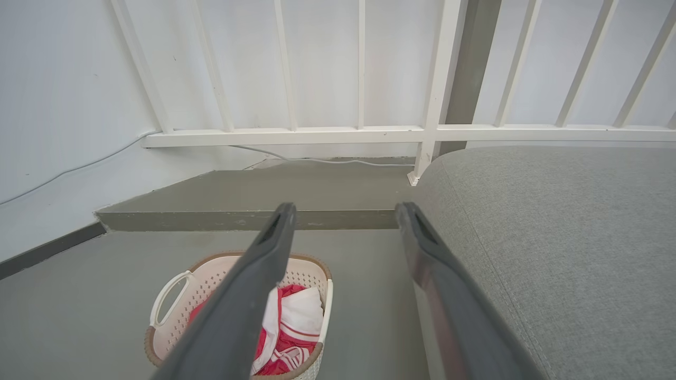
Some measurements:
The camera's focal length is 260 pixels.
- closest to cam between the surface at column 448, row 129 and the surface at column 532, row 281?
- the surface at column 532, row 281
- distance from camera to the surface at column 264, row 140?
- approx. 76.9 centimetres
- how far away is the surface at column 579, row 25 from the camera in this shot
- approx. 65.5 centimetres
